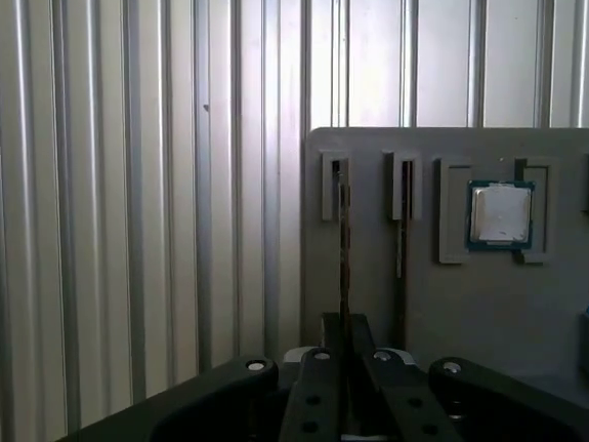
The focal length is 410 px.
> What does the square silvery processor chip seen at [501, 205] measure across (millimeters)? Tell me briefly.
Around 33 millimeters across.
